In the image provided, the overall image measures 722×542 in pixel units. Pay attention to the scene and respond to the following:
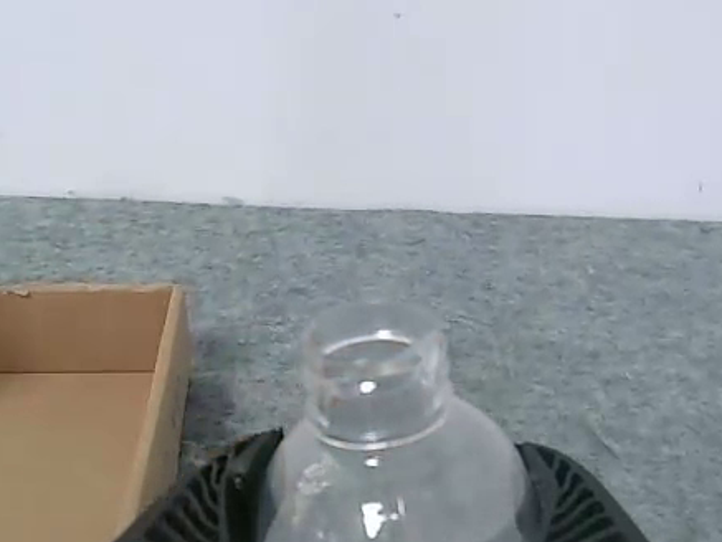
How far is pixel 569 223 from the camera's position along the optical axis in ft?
1.451

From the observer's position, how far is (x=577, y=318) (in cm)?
37.4

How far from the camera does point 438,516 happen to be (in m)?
0.103

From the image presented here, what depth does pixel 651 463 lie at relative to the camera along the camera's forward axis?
304 millimetres

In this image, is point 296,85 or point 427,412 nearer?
point 427,412

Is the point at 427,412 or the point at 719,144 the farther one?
the point at 719,144

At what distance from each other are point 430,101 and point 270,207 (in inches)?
4.45

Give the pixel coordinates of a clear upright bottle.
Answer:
[390,519]

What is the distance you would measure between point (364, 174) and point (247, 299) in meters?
0.124

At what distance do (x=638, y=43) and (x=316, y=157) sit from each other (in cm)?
19.3

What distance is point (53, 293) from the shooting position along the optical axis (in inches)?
12.44

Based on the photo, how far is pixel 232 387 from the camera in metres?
0.336

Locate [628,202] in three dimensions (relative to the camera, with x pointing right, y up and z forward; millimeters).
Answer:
(166, 42, 460)

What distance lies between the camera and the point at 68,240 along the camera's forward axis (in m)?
0.428

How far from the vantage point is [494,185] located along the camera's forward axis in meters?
0.460

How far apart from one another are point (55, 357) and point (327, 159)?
19.8 centimetres

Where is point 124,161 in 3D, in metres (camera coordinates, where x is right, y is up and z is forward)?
(-0.144, 0.067, 0.465)
